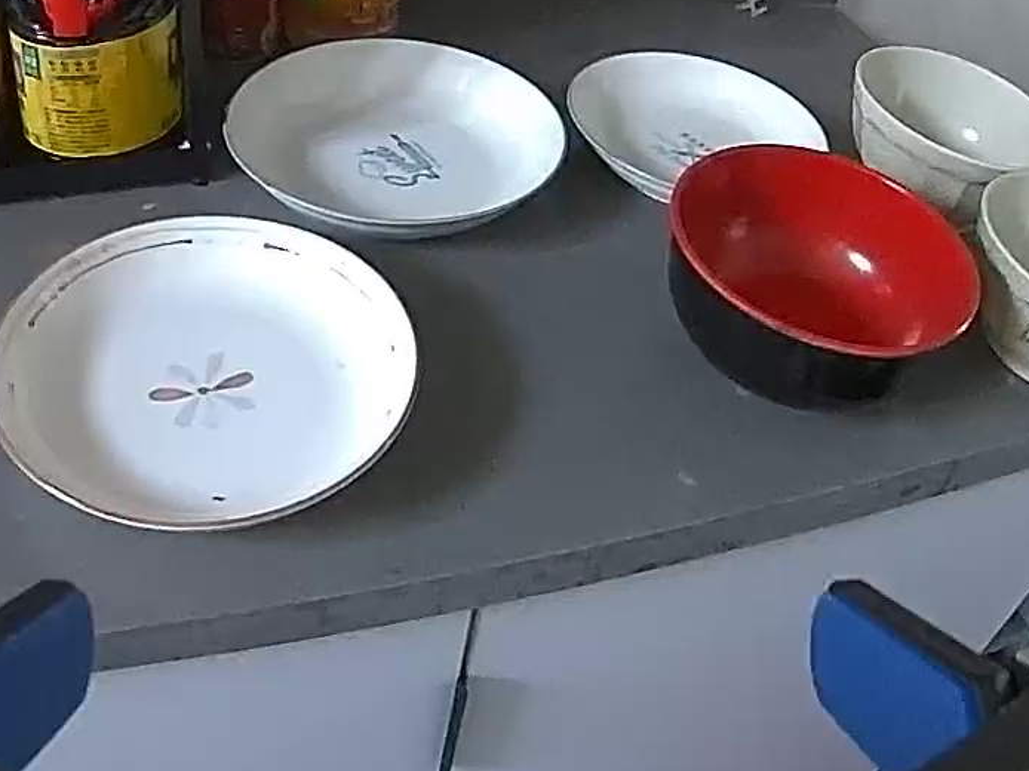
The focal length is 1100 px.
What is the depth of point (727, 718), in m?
0.703
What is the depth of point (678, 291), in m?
0.533
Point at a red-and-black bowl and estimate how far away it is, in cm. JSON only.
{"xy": [825, 273], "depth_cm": 59.3}
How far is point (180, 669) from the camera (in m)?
0.462
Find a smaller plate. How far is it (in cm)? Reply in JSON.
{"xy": [691, 117], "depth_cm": 73.9}
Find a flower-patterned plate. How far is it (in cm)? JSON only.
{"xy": [202, 372], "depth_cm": 51.9}
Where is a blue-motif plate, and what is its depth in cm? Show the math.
Location: (395, 135)
Edges: (226, 115), (564, 161)
Span in the image = sqrt((564 - 226)^2 + (161 - 115)^2) = 341 px
True span: about 20.3 cm
Distance = focal length * true span / span in the image = 1100 * 20.3 / 341 = 65.5 cm
